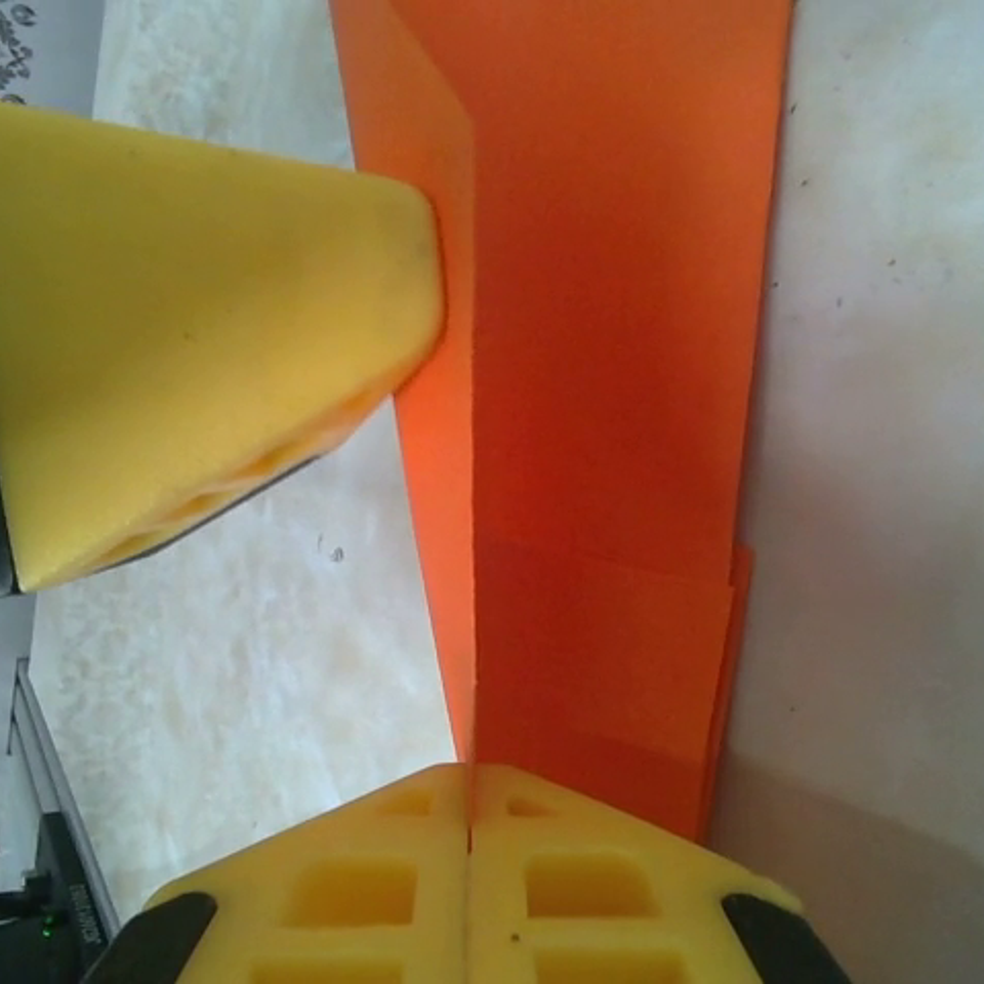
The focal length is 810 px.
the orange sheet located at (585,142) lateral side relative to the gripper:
Right
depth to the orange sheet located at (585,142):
10.6 cm
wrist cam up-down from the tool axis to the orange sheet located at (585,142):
6.9 cm up
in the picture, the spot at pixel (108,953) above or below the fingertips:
Below
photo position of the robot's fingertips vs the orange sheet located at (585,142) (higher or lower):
Lower
